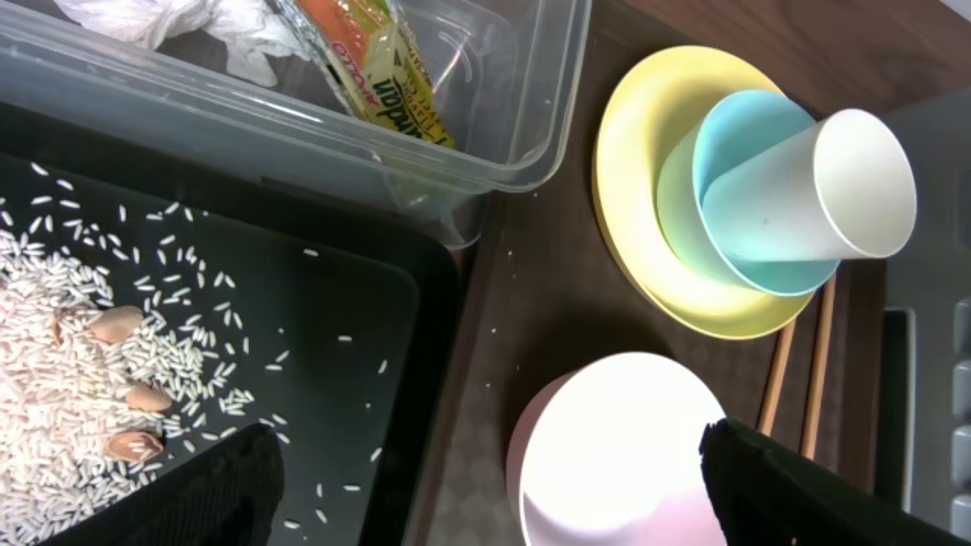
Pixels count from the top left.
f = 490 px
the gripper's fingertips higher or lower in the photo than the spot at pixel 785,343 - Lower.
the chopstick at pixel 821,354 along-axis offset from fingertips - 20.4 cm.
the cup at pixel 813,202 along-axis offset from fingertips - 14.8 cm.
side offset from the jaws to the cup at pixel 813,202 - 15.1 cm to the right.
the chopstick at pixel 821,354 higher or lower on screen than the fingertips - Higher.
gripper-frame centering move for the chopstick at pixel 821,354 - 22.6 cm to the right; 12.3 cm down.
